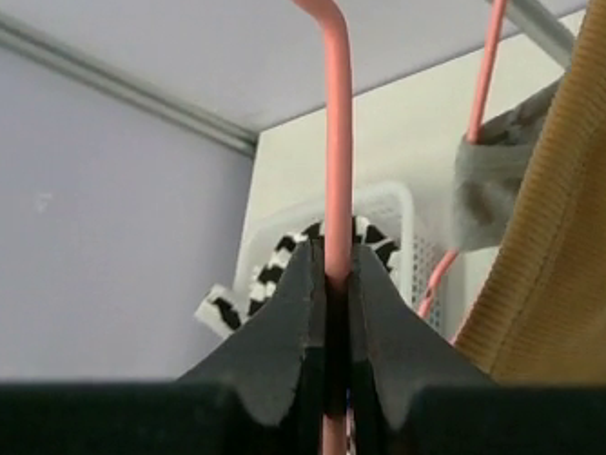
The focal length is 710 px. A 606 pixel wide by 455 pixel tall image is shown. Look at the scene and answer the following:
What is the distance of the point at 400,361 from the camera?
0.086 meters

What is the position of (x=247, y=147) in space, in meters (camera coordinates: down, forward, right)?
(-0.127, 1.123, -0.086)

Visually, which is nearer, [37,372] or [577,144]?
[577,144]

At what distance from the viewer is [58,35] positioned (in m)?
0.905

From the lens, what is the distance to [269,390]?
0.254 ft

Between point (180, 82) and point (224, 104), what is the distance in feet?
0.256

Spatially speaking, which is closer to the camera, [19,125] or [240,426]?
[240,426]

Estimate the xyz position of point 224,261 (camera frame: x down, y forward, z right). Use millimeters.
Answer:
(50, 1089, -117)

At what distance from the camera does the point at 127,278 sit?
97.9cm

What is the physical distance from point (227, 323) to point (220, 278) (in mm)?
286

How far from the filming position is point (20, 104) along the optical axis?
0.911m

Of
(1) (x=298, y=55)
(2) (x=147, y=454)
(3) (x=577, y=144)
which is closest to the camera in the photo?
(2) (x=147, y=454)

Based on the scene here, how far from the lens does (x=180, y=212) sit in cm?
104.8

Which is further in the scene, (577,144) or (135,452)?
(577,144)

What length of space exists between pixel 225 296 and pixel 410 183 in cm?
24.8

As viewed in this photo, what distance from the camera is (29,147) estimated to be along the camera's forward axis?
913 millimetres

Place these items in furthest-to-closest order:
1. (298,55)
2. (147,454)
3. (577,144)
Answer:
1. (298,55)
2. (577,144)
3. (147,454)

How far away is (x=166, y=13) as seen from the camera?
2.708 ft

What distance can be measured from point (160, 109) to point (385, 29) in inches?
15.07

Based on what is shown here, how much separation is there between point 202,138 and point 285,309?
1008 millimetres

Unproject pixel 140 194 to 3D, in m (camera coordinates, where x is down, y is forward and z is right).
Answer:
(-0.047, 1.009, -0.226)

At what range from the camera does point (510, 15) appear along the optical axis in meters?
0.484

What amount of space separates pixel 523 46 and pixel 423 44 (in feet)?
0.388
